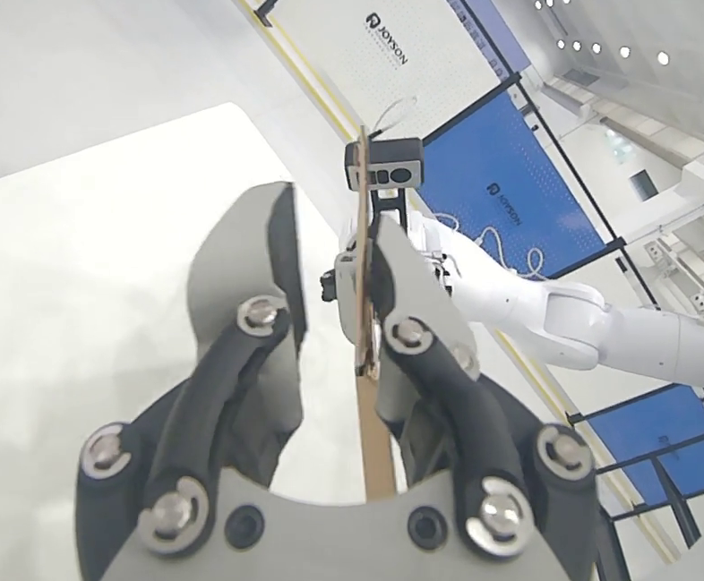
| additional distance point 368,43 beyond point 153,162 | 2193 mm |
| point 171,200-point 21,34 closer to camera | point 171,200 |
| far object point 617,187 vs point 605,263 | point 617,187 |
| point 171,200 to point 605,263 straight line | 3390 mm |
